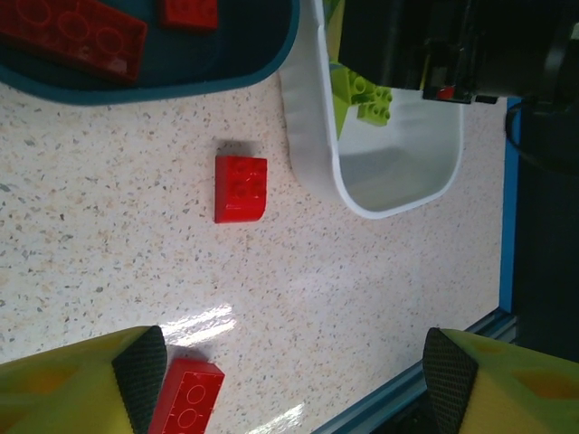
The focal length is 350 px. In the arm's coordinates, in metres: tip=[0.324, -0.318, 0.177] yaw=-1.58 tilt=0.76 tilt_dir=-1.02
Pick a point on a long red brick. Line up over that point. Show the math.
Long red brick: pixel (78, 36)
Where the gripper would land: (132, 250)
Gap right in the image ≈ -0.028 m
Gap up in the image ≈ 0.115 m
Image right, in the arm's axes = (cos(yaw), sin(yaw)) = (cos(-1.58), sin(-1.58)) = (-0.009, -1.000)
Image up, in the arm's axes = (-sin(yaw), cos(yaw)) = (1.000, -0.009)
Move = gap right * image right + gap up * image up = -0.028 * (-0.009, -1.000) + 0.115 * (1.000, -0.009) = (0.115, 0.027) m
Goal = tip + move = (0.324, -0.318) + (0.115, 0.027) = (0.439, -0.291) m
Length of the move = sqrt(0.115^2 + 0.027^2) = 0.118 m
Lined up already (within 0.02 m)? 0.118 >= 0.02, so no
